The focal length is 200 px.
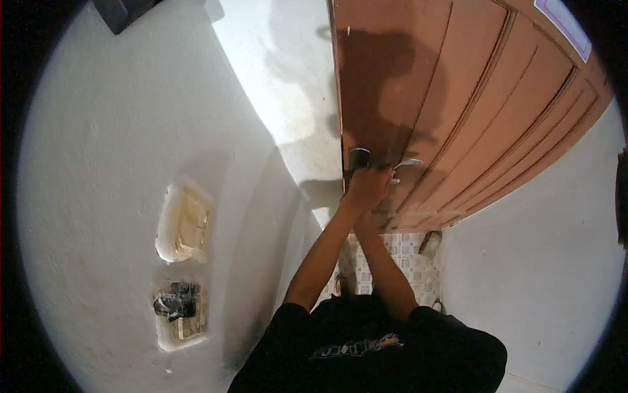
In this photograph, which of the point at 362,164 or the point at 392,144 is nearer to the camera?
the point at 392,144

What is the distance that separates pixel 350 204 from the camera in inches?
17.85

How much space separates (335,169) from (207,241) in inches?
14.30

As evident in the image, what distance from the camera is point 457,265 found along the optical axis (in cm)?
100.2

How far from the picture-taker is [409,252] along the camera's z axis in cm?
134.3

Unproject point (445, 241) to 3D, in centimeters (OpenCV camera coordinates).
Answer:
(84.4, 30.0, 120.1)

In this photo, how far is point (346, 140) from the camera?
44.3 cm

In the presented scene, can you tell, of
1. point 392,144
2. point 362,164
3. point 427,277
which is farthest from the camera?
point 427,277

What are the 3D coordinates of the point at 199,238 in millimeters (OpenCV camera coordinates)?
(-129, 40, 175)

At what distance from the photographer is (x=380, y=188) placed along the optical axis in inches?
17.97

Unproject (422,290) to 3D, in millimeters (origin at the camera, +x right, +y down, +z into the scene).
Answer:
(715, 669, 1228)

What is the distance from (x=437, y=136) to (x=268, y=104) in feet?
1.239

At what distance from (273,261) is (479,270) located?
1052 millimetres

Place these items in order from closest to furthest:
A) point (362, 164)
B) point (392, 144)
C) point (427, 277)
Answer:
point (392, 144) < point (362, 164) < point (427, 277)

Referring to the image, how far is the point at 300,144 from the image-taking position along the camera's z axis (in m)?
0.402

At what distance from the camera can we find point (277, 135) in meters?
0.381

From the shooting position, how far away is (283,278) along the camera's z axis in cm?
48.7

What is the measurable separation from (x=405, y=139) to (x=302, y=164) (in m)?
0.255

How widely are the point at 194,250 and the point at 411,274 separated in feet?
4.794

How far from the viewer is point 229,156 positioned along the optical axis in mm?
243

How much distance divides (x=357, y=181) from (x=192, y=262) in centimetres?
38.3

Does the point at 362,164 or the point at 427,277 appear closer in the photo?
the point at 362,164
